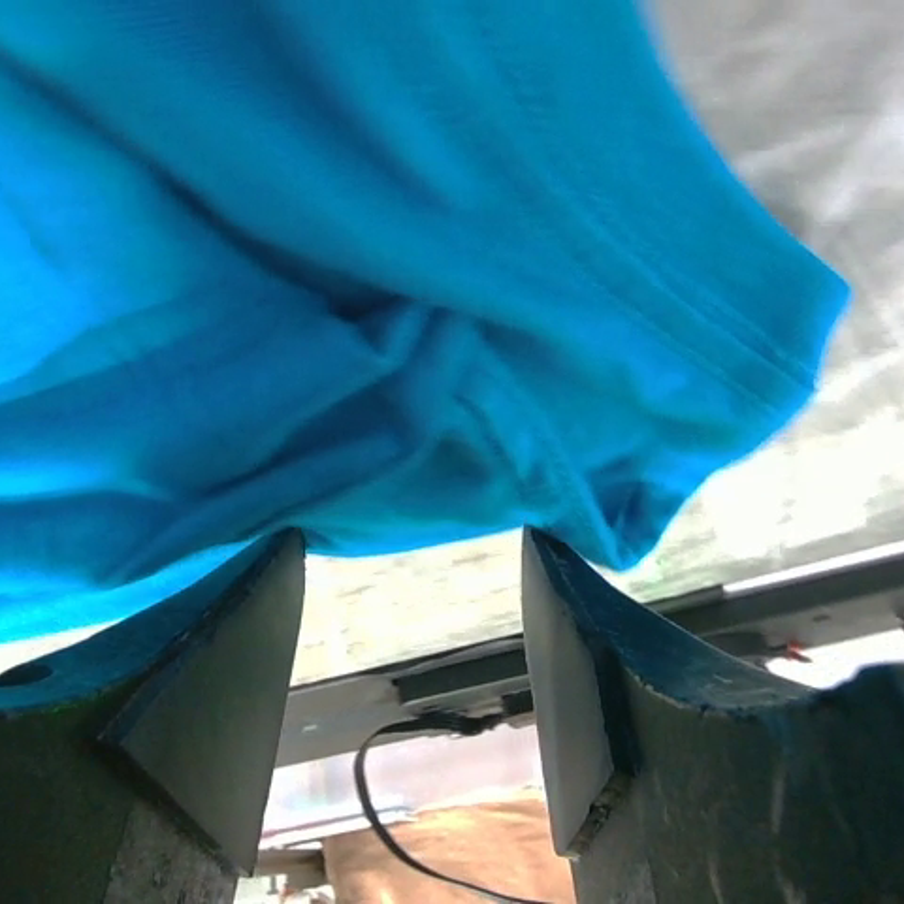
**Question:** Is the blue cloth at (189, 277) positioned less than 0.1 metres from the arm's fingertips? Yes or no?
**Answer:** yes

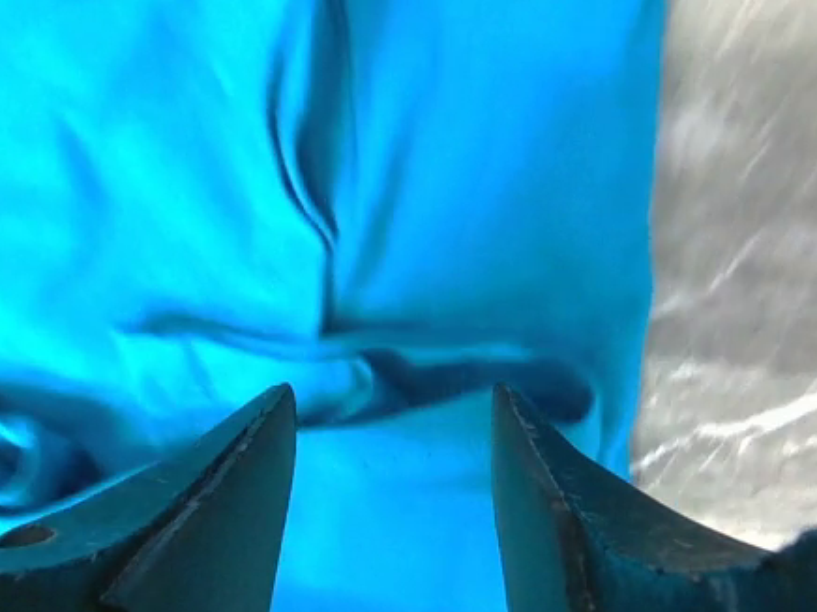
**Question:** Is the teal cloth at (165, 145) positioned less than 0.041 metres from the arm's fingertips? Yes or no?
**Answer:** no

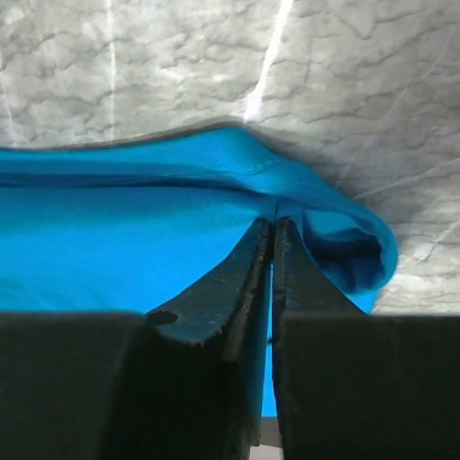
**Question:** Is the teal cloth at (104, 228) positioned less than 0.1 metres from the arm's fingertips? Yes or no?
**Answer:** yes

